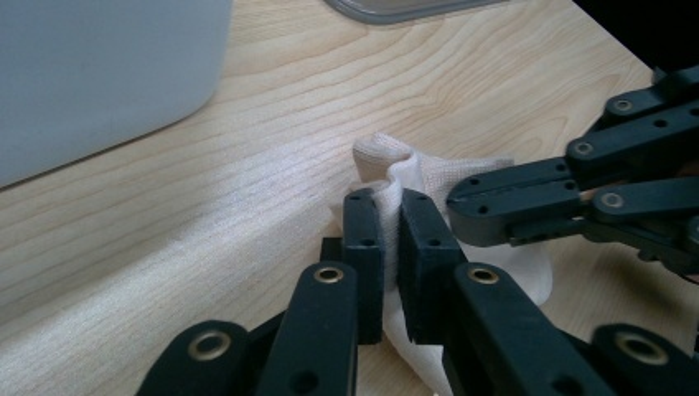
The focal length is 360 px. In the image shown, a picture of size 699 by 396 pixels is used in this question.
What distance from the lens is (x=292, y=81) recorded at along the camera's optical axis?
0.593 feet

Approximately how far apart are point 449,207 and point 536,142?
0.160m

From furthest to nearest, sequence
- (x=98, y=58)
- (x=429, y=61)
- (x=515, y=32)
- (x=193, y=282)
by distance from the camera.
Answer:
(x=515, y=32) > (x=429, y=61) > (x=193, y=282) > (x=98, y=58)

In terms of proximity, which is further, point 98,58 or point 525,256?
point 525,256

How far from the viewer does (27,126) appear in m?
0.095

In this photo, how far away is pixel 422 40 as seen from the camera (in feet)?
0.811

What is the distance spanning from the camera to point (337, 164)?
0.165 m

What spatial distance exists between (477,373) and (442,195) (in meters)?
0.071

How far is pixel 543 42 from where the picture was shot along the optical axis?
32.4 centimetres

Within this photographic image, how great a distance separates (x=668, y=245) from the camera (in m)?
0.098

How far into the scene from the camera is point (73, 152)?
0.116m

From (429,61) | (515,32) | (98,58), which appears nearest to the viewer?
(98,58)

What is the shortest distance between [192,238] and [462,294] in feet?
0.317

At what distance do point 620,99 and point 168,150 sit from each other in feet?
0.544

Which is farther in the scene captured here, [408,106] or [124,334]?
[408,106]

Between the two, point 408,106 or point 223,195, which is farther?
point 408,106

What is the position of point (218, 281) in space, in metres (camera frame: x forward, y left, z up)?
(0.121, 0.044, -0.028)

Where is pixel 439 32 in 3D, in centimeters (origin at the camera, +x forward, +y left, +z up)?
(26.2, -6.6, 12.2)

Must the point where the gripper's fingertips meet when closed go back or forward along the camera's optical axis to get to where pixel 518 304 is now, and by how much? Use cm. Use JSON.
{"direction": "back", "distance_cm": 5.4}

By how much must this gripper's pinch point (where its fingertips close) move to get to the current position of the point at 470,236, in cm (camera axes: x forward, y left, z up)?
(0.9, -3.2, -0.6)

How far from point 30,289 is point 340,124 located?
0.131m

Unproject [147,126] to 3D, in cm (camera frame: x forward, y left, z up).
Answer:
(13.1, 7.4, 2.7)

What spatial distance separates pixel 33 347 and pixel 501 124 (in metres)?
0.244

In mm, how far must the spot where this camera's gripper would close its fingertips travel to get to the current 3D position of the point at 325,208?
42

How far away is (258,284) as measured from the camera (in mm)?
125

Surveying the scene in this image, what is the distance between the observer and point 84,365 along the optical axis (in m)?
0.097

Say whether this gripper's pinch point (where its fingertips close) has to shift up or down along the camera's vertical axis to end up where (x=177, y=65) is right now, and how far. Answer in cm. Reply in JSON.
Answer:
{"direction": "up", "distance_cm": 5.1}
